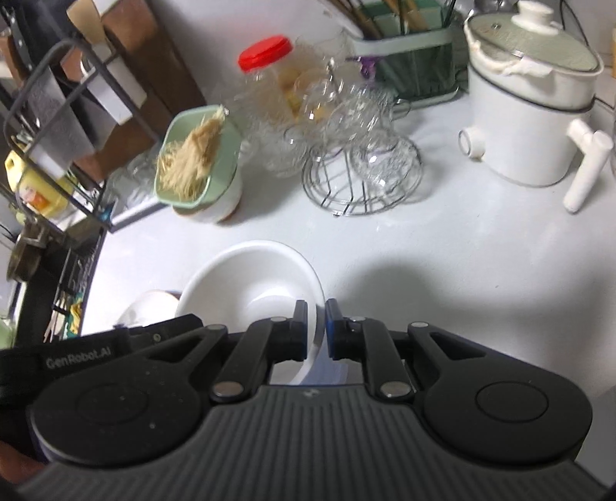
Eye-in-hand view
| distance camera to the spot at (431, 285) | 279 mm |
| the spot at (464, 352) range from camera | 70 mm |
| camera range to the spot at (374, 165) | 287 mm |
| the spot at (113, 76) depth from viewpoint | 282 mm |
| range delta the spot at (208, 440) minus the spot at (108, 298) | -399 mm |
